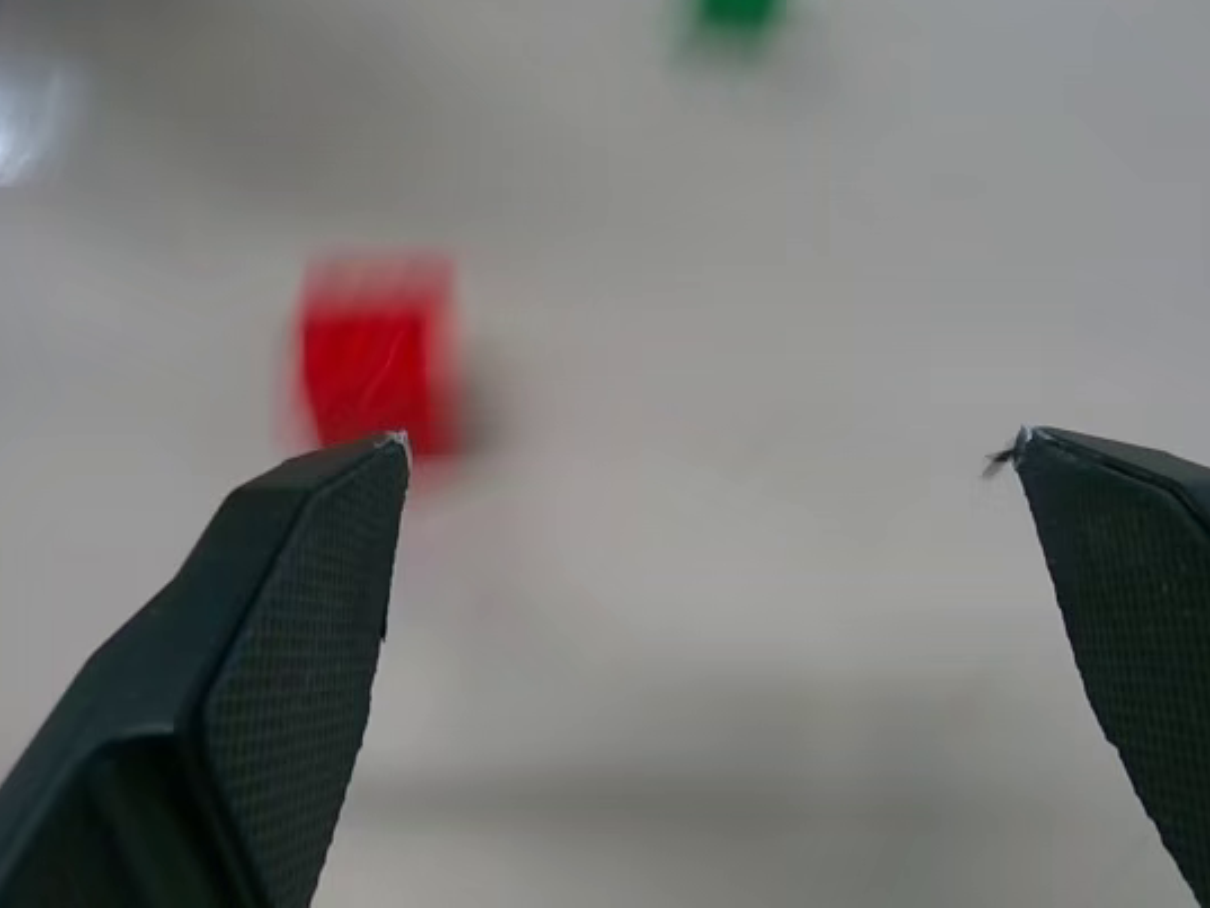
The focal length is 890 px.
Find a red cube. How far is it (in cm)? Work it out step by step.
Location: (375, 312)
Edges: (300, 357), (451, 357)
Size in the image = 451 - 300 = 151 px
True size ≈ 2.9 cm
Depth = focal length * true size / size in the image = 890 * 2.9 / 151 = 17.1 cm
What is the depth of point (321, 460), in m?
0.085
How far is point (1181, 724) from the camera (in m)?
0.072
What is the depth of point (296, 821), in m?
0.068
